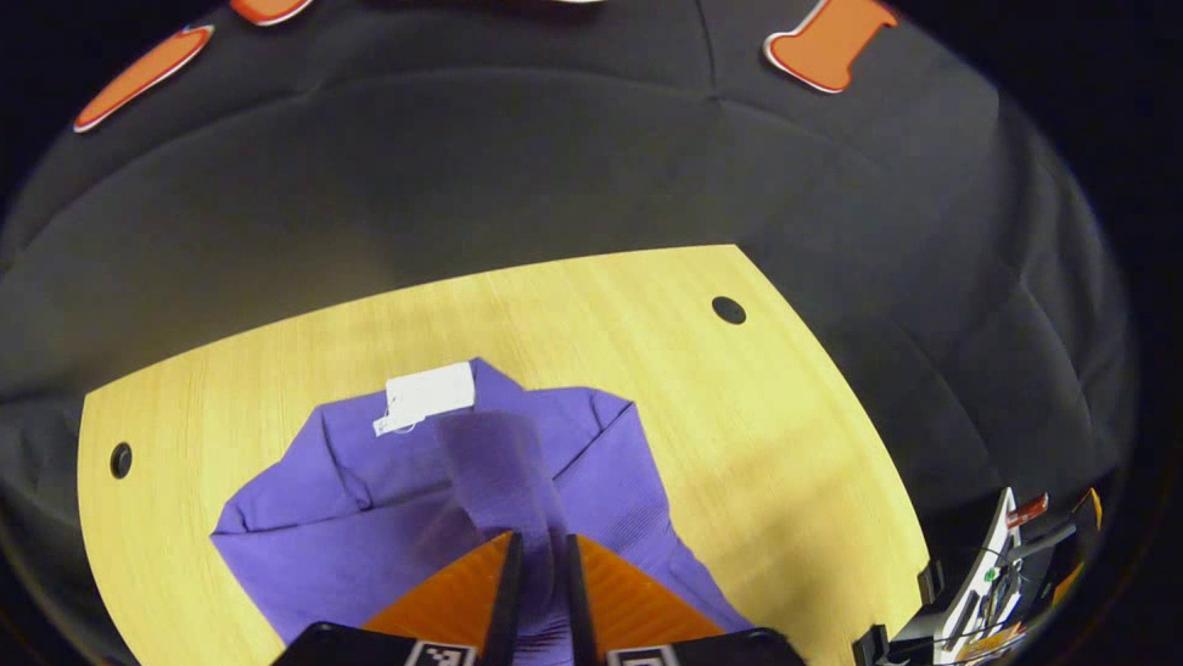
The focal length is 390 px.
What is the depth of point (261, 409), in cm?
37.2
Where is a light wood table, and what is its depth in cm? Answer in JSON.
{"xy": [744, 429], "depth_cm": 41.7}
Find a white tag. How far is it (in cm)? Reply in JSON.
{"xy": [429, 395], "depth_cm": 39.6}
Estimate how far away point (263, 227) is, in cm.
25.6
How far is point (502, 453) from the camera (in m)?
0.174
